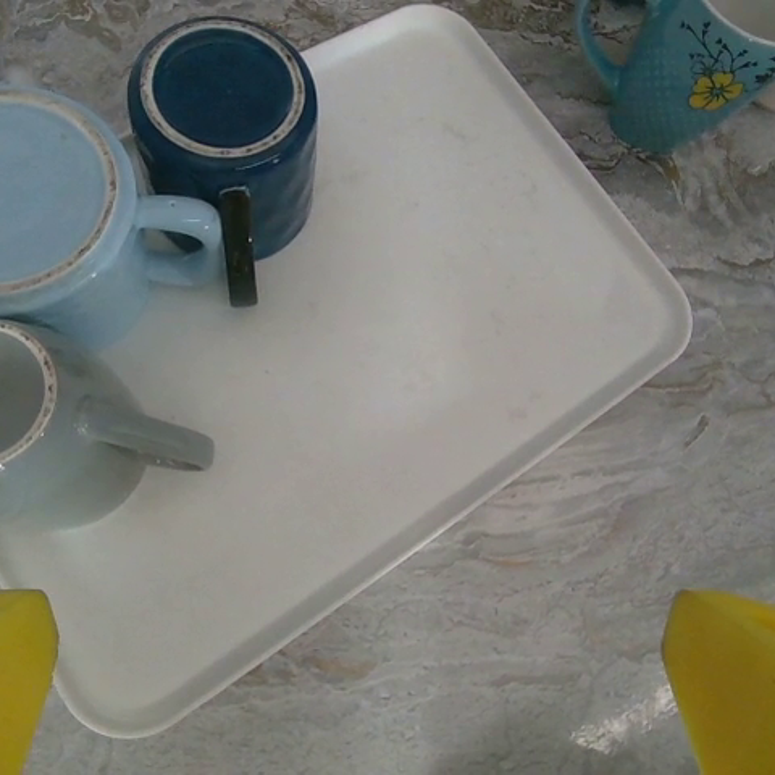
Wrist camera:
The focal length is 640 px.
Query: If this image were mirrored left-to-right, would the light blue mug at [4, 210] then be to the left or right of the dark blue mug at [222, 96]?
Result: Right.
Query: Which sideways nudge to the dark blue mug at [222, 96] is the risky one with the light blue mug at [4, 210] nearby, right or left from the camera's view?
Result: Left.
